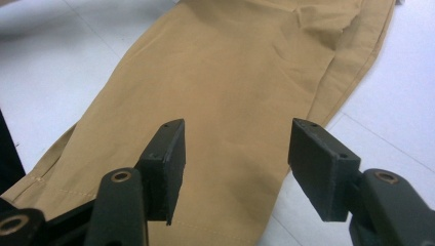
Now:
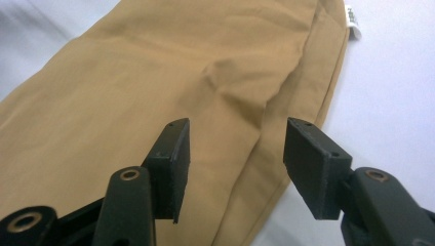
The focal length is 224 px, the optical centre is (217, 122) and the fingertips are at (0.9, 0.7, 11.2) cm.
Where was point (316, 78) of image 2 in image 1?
[372, 24]
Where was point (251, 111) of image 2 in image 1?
[331, 35]
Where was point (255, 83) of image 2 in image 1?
[332, 19]
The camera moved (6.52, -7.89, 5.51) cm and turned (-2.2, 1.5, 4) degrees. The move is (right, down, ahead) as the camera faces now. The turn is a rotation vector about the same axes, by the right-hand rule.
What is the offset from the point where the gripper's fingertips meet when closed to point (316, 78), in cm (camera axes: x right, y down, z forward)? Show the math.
Match in image 1: (372, 24)
Lens distortion: small
Without the rotation = (372, 24) rotated by (2.2, -1.5, -4) degrees = (359, 5)
Parallax in y = 5 − 78 = -73 px
Pixels from centre = 5 − 122 = -117 px
Depth = (focal length × move down − pixels from centre × move ahead) ÷ parallax = (224 × (-7.89) − (-117) × 5.51) ÷ (-73) = (-1767.36 − (-644.67)) ÷ (-73) = -1122.69 ÷ (-73) = 15.4 cm
Right of the camera = (x − centre x) × depth ÷ focal length = (316 − 217) × 15.4 ÷ 224 = 6.8 cm
Down from the camera = (y − centre y) × depth ÷ focal length = (78 − 122) × 15.4 ÷ 224 = -3.0 cm
From the fingertips = (right, down, depth) − fingertips = (6.8, -3.0, 15.4) − (0.9, 0.7, 11.2) = (5.9, -3.7, 4.2) cm
Between the fingers? no
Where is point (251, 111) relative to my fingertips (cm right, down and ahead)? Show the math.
Match in image 1: (331, 35)
Lens distortion: small
Without the rotation = (331, 35) rotated by (2.2, -1.5, -4) degrees = (319, 18)
Parallax in y = 18 − 111 = -93 px
Pixels from centre = 18 − 122 = -104 px
Depth = (focal length × move down − pixels from centre × move ahead) ÷ parallax = (224 × (-7.89) − (-104) × 5.51) ÷ (-93) = (-1767.36 − (-573.04)) ÷ (-93) = -1194.32 ÷ (-93) = 12.8 cm
Right of the camera = (x − centre x) × depth ÷ focal length = (251 − 217) × 12.8 ÷ 224 = 1.9 cm
Down from the camera = (y − centre y) × depth ÷ focal length = (111 − 122) × 12.8 ÷ 224 = -0.6 cm
From the fingertips = (right, down, depth) − fingertips = (1.9, -0.6, 12.8) − (0.9, 0.7, 11.2) = (1.0, -1.3, 1.6) cm
Between the fingers? no
